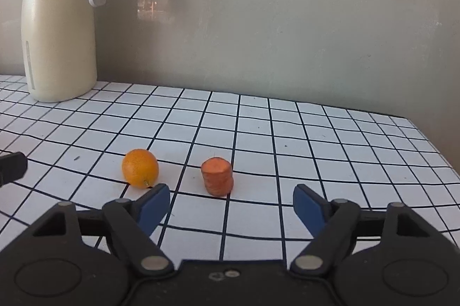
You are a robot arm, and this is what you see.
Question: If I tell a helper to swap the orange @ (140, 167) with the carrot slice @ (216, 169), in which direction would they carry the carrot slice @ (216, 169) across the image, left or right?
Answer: Left

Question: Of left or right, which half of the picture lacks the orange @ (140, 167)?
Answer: Right

